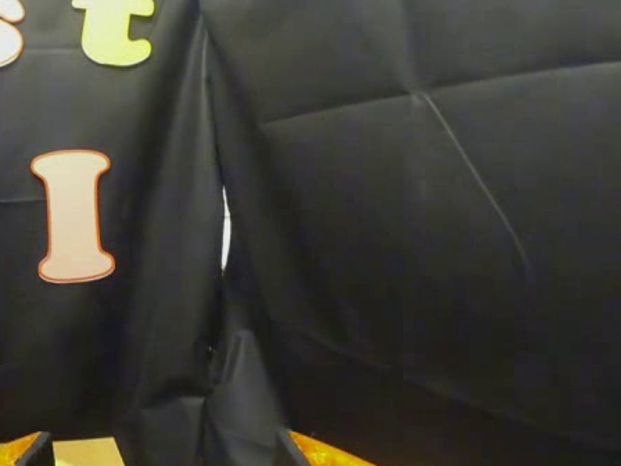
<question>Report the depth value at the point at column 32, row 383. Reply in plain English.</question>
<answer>The point at column 32, row 383 lies at roughly 81.1 centimetres from the camera.</answer>
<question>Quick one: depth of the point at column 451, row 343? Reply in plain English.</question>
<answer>Seen from the camera, the point at column 451, row 343 lies at a depth of 52.9 centimetres.</answer>
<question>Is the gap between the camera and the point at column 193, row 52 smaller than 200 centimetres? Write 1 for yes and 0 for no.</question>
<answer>1</answer>
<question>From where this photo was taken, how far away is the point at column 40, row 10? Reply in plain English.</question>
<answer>The point at column 40, row 10 has a depth from the camera of 82.4 centimetres.</answer>
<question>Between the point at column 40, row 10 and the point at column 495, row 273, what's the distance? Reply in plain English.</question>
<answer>The point at column 40, row 10 and the point at column 495, row 273 sit about 113.2 centimetres from each other.</answer>
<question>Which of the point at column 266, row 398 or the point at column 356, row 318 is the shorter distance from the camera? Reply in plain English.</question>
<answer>Comparing the point at column 266, row 398 and the point at column 356, row 318, the smaller distance from the camera belongs to the point at column 356, row 318.</answer>
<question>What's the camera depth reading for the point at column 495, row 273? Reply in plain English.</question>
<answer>The distance from the camera to the point at column 495, row 273 is 47.5 centimetres.</answer>
